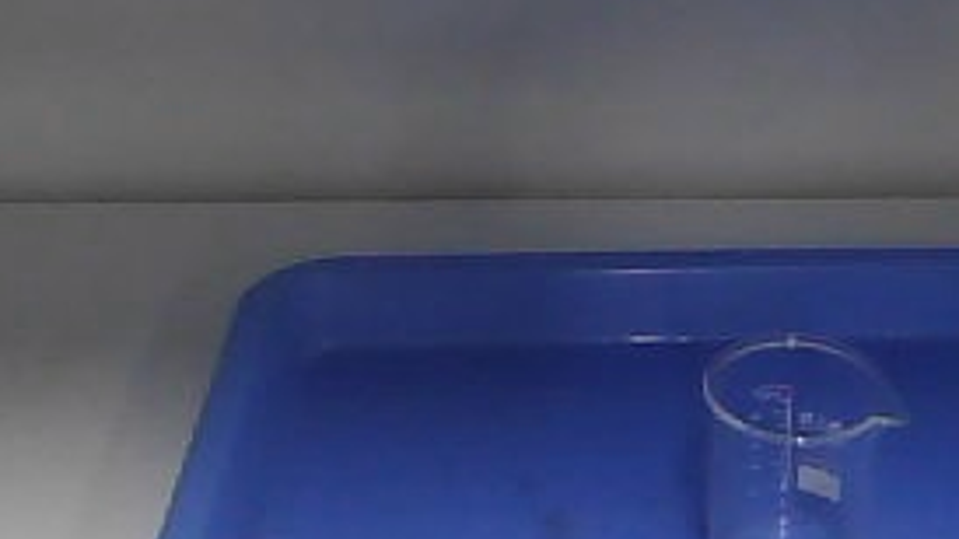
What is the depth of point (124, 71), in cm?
78.6
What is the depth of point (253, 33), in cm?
77.9
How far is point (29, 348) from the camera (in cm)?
70.0
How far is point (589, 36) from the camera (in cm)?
79.0
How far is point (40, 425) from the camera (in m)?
0.652
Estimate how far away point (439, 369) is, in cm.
67.9
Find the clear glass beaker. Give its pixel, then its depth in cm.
(782, 516), 58.9 cm
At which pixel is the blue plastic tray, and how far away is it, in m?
(418, 519), 0.596 m
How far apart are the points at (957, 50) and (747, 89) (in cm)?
9.8
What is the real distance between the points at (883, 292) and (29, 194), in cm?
40.7
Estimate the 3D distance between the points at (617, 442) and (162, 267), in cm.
23.7
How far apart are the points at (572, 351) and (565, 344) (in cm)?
0.4
